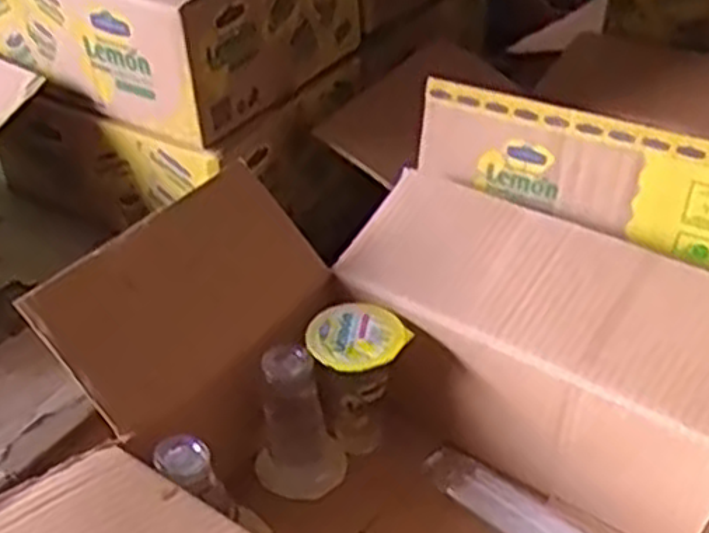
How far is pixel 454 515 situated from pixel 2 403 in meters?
0.394

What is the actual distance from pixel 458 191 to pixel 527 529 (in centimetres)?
27.2

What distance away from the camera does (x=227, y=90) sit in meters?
0.864

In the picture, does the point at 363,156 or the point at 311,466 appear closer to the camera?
the point at 311,466

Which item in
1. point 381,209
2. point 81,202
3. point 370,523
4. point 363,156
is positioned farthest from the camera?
point 81,202

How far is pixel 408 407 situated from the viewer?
76.8 centimetres

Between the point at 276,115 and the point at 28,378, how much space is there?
0.341 metres

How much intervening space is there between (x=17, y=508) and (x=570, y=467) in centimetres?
38.9

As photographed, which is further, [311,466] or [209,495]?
[311,466]

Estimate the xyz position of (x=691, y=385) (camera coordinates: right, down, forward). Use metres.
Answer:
(0.223, 0.080, 0.648)

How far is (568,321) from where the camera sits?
0.698 m

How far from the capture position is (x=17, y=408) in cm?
78.3

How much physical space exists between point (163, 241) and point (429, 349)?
8.68 inches

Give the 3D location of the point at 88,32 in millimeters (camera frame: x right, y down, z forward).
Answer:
(-245, -215, 877)

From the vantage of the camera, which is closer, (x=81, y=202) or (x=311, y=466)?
(x=311, y=466)

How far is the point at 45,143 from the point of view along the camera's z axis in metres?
0.950

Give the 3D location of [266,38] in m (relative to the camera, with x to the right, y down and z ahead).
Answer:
(-0.081, -0.207, 0.885)

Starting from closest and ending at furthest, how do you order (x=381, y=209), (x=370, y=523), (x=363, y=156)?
(x=370, y=523) < (x=381, y=209) < (x=363, y=156)

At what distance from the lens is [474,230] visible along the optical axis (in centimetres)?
76.1

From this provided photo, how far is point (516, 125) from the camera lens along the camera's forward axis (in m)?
0.797

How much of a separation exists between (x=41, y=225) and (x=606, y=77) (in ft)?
2.074

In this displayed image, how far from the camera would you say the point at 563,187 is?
2.582ft

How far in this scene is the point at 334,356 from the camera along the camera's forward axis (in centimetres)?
71.4
